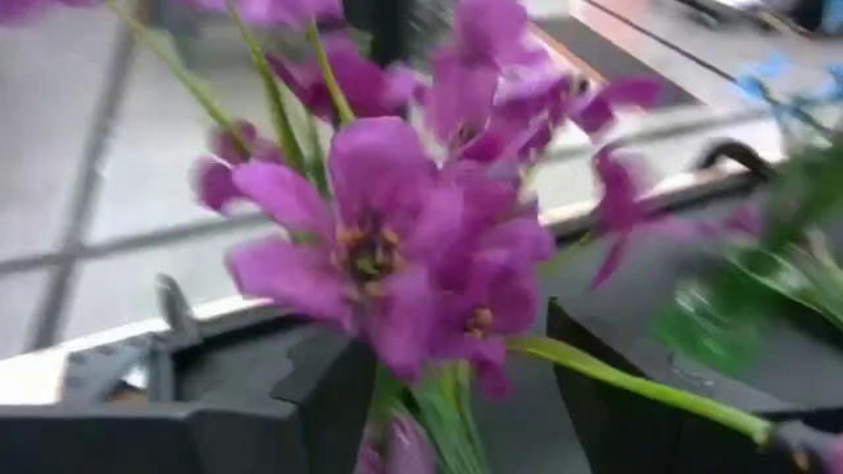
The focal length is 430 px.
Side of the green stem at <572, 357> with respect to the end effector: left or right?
My answer: right.
